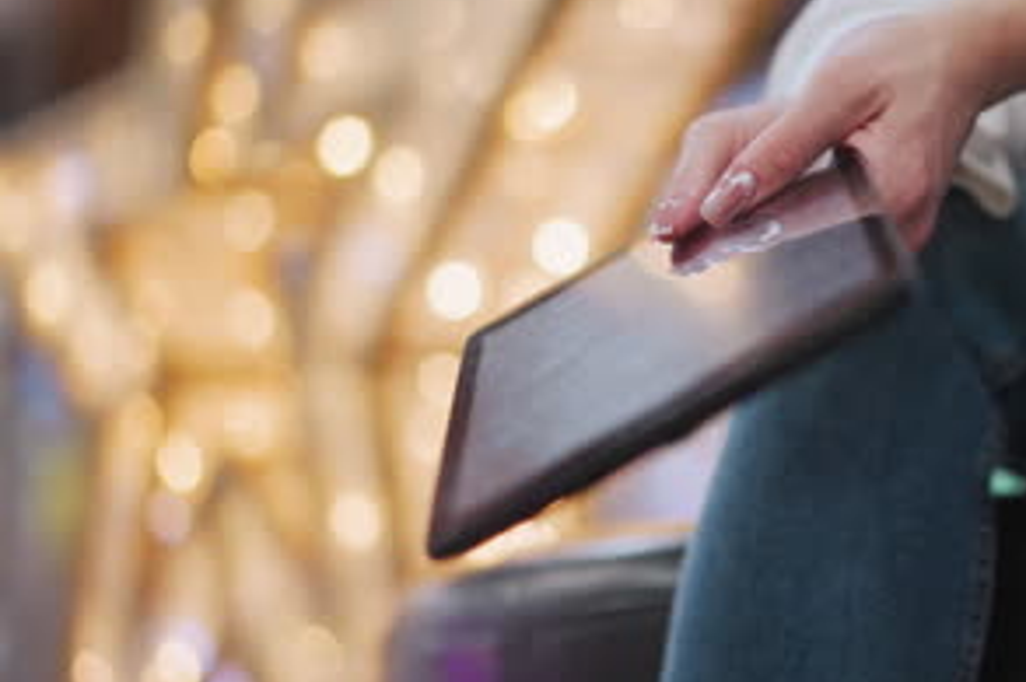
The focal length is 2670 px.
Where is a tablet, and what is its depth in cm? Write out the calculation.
Location: (656, 347)
Endpoints: (435, 491), (880, 215)
Span in pixels = sqrt((880 - 435)**2 + (491 - 215)**2) = 524 px
Physical span ~ 20.0 cm
Depth = focal length * physical span / span in pixels = 2670 * 20.0 / 524 = 101.9 cm
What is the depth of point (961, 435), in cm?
128.9
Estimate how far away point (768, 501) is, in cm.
125.7
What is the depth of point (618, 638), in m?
1.464
